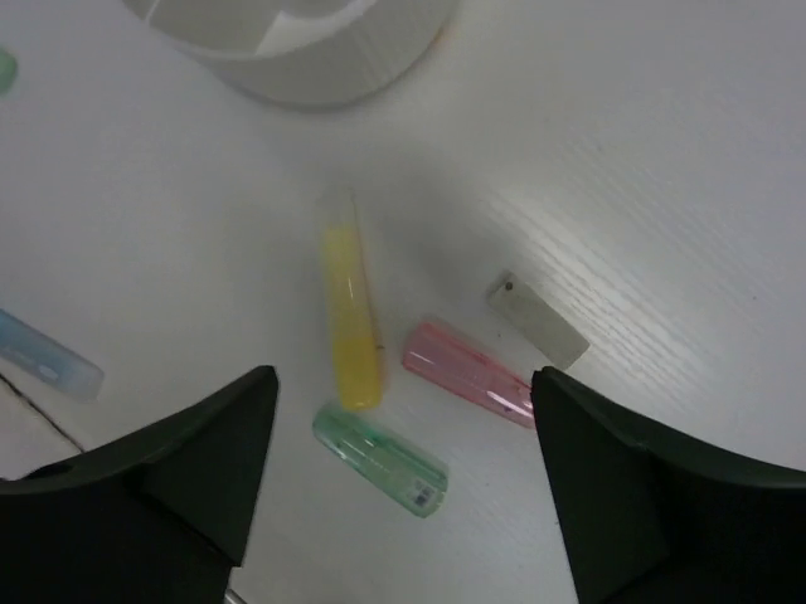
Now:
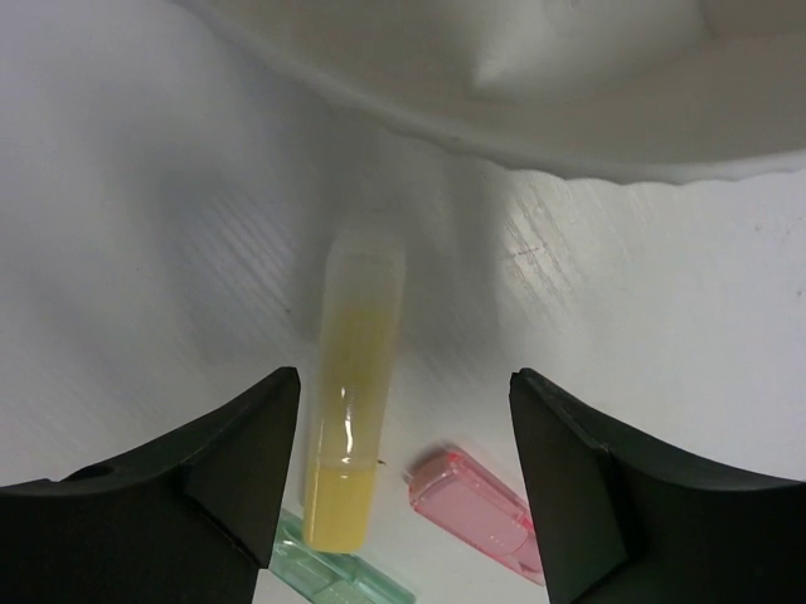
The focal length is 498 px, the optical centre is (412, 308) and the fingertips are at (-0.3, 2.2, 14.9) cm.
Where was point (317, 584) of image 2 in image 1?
[361, 453]
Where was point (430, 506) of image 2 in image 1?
[417, 363]
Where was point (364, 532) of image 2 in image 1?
[381, 401]
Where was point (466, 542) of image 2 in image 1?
[454, 393]
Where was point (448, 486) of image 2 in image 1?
[426, 342]
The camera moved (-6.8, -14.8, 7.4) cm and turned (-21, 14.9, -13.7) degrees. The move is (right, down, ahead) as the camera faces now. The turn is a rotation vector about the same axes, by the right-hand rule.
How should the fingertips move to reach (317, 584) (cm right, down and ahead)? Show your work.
Match in image 1: (361, 453)
Lens distortion: small
Corrected for the turn = (361, 453) rotated by (21, -14.9, 13.7) degrees = (215, 238)
Disparity in y = 238 − 584 = -346 px
Pixels from centre = 238 − 308 = -70 px
Depth = (focal length × move down − pixels from centre × move ahead) / disparity = (498 × (-14.8) − (-70) × 7.4) / (-346) = (-7370.4 − (-518)) / (-346) = -6852.4 / (-346) = 19.8 cm
Right of the camera = (x − centre x) × depth / focal length = (317 − 412) × 19.8 / 498 = -3.8 cm
Down from the camera = (y − centre y) × depth / focal length = (584 − 308) × 19.8 / 498 = 11.0 cm
Offset = (right, down, depth) − fingertips = (-3.8, 11.0, 19.8) − (-0.3, 2.2, 14.9) = (-3.5, 8.8, 4.9) cm
Is that point where the fingertips would close? no
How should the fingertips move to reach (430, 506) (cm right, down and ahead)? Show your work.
Match in image 1: (417, 363)
Lens distortion: small
Corrected for the turn = (417, 363) rotated by (21, -14.9, 13.7) degrees = (292, 160)
Disparity in y = 160 − 506 = -346 px
Pixels from centre = 160 − 308 = -148 px
Depth = (focal length × move down − pixels from centre × move ahead) / disparity = (498 × (-14.8) − (-148) × 7.4) / (-346) = (-7370.4 − (-1095.2)) / (-346) = -6275.2 / (-346) = 18.1 cm
Right of the camera = (x − centre x) × depth / focal length = (430 − 412) × 18.1 / 498 = 0.7 cm
Down from the camera = (y − centre y) × depth / focal length = (506 − 308) × 18.1 / 498 = 7.2 cm
Offset = (right, down, depth) − fingertips = (0.7, 7.2, 18.1) − (-0.3, 2.2, 14.9) = (1.0, 5.0, 3.2) cm
Is that point where the fingertips would close? no
